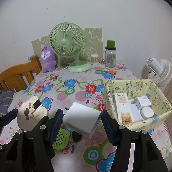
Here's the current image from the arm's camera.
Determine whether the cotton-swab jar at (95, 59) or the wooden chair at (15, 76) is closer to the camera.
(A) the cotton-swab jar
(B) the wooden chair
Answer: A
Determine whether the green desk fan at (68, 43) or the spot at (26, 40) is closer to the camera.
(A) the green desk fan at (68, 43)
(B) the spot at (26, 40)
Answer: A
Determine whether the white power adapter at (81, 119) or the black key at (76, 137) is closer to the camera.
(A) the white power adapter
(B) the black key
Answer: A
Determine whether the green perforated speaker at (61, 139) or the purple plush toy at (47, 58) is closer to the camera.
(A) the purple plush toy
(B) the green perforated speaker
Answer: B
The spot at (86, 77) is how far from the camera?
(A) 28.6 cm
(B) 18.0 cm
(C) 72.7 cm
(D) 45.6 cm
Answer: D
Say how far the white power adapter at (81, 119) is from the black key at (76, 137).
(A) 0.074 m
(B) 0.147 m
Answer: B
